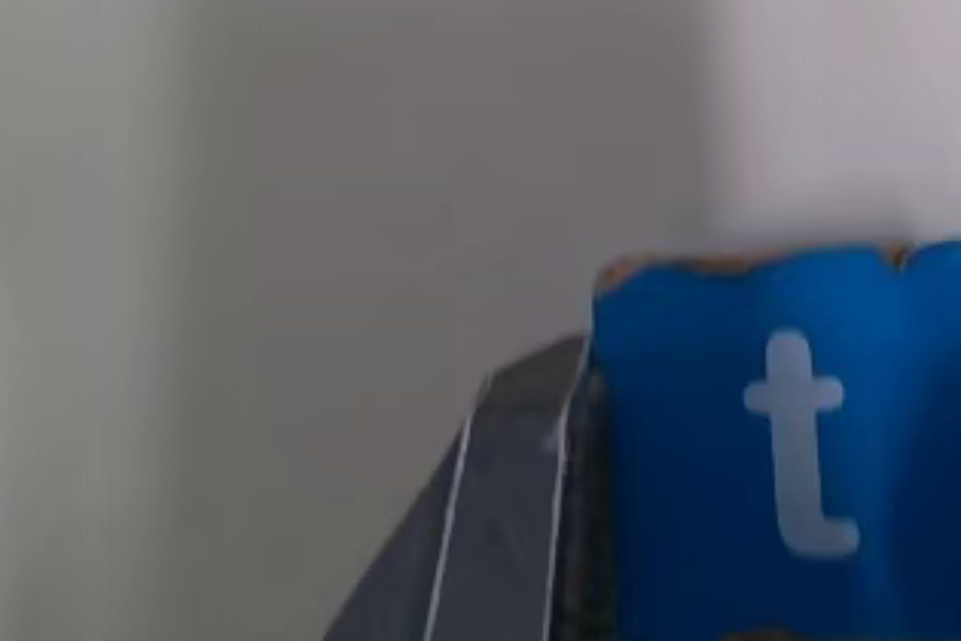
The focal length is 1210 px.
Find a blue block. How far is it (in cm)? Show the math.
Location: (803, 398)
Edge pixels: (789, 259), (810, 639)
Span in pixels = √((810 − 789)² + (639 − 259)²) = 381 px
Physical span ≈ 3.0 cm
Depth = focal length × physical span / span in pixels = 1210 × 3.0 / 381 = 9.5 cm
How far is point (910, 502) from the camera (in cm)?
9.4
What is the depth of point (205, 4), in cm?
11.4
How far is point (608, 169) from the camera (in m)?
0.107
